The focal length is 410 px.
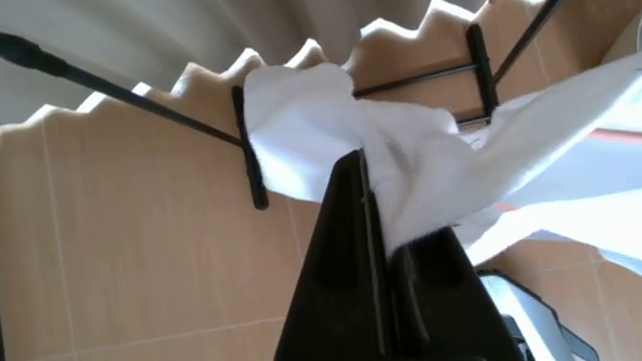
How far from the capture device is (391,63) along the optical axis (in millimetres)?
1246

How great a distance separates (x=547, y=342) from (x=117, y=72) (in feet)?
4.270

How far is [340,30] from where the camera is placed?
1051mm

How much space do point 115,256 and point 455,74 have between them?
4.108ft

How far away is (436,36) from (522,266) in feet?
2.376

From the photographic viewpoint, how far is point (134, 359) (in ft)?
4.438

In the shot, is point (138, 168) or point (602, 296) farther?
point (138, 168)

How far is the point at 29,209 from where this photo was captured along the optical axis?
4.958 ft

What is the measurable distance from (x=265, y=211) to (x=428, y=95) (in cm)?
61.8

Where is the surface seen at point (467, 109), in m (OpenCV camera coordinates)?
(0.433, -0.210, 1.181)

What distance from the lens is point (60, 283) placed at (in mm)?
1445

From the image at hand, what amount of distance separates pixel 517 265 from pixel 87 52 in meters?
1.266

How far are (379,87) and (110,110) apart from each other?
0.953m

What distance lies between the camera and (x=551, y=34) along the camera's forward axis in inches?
45.22

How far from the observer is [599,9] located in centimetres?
112.6

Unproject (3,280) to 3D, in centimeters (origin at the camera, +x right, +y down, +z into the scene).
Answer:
(-112.2, 35.3, 149.8)

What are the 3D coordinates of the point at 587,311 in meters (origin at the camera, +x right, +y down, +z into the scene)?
(0.739, 0.363, 1.081)

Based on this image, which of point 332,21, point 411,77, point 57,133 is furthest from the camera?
point 57,133

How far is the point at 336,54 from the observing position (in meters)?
1.149

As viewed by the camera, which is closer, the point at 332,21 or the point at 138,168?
the point at 332,21

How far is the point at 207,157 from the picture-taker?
1376mm

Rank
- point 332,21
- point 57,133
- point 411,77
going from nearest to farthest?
point 332,21 → point 411,77 → point 57,133
